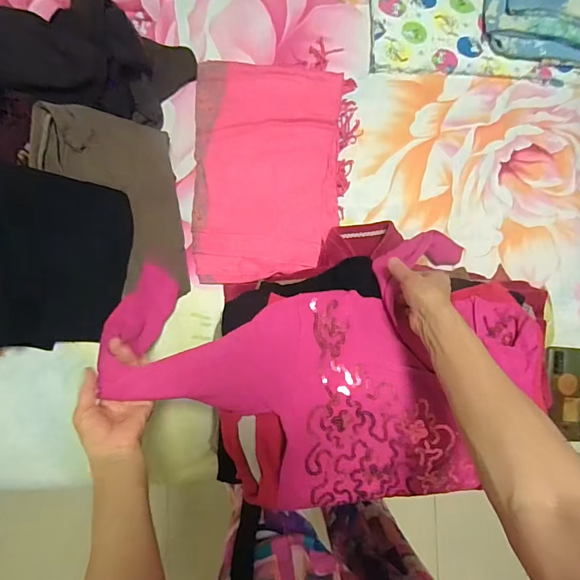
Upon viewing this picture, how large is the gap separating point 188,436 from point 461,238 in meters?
0.573

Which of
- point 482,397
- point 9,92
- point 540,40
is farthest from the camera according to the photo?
point 540,40

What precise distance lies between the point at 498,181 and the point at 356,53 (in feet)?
1.085

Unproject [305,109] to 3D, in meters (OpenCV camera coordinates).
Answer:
(0.026, -0.296, 0.661)

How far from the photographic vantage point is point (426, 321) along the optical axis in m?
0.431

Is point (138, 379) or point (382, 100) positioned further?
point (382, 100)

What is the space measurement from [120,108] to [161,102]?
0.221 feet

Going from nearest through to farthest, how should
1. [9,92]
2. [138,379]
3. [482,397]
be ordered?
[482,397]
[138,379]
[9,92]

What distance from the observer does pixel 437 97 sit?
2.258ft

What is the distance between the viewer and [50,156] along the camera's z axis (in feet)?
1.940

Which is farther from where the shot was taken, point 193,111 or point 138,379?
point 193,111

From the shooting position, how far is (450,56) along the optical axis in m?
0.685

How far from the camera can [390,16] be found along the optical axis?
2.207 ft

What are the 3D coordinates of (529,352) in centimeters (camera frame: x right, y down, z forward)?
(30.9, 8.1, 48.9)

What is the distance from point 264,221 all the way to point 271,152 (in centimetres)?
11.4

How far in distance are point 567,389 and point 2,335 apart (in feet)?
2.988

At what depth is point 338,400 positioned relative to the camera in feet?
1.590

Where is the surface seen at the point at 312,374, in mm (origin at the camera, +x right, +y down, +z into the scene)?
(29, 107, 485)

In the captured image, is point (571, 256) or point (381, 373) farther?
point (571, 256)

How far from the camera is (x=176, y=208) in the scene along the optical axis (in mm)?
647

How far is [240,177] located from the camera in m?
0.653

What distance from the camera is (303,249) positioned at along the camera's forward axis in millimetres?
638

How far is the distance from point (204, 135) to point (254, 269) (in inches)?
9.33
